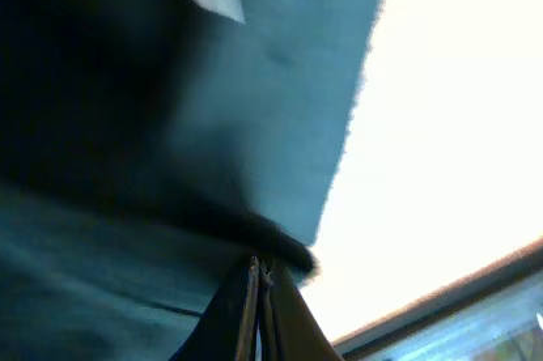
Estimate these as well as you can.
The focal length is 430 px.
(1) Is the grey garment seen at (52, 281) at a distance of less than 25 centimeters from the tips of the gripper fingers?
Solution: yes
